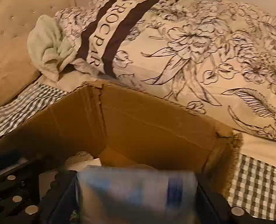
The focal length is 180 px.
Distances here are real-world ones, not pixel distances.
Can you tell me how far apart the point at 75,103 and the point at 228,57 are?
13.08 inches

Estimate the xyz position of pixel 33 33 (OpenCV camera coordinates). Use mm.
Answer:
(-410, -322, 589)

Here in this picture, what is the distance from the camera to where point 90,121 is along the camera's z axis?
0.294 meters

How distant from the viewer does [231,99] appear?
351mm

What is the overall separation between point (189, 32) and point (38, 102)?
44.7 centimetres

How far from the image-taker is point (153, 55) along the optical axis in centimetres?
39.4

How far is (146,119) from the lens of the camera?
250 millimetres

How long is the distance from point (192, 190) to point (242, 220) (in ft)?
0.108

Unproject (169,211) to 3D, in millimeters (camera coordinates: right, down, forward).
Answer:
(17, 52, 84)

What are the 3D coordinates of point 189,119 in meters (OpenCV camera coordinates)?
(0.060, 0.008, 0.207)

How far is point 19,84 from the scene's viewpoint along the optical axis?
524 mm

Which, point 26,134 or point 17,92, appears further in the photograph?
point 17,92

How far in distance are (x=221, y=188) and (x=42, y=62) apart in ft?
2.065

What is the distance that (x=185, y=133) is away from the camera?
22.2cm

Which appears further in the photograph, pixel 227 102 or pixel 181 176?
pixel 227 102

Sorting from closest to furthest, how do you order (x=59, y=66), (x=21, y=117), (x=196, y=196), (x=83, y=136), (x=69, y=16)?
(x=196, y=196) → (x=83, y=136) → (x=21, y=117) → (x=69, y=16) → (x=59, y=66)

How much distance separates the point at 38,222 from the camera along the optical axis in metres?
0.059

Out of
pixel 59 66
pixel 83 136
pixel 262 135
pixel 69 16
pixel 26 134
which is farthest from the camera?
pixel 59 66

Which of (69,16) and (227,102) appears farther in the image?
(69,16)

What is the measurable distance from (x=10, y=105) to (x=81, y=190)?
543 mm

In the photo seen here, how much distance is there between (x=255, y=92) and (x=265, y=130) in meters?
0.089

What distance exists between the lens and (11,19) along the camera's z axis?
93.6 centimetres

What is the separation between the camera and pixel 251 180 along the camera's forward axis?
0.927ft
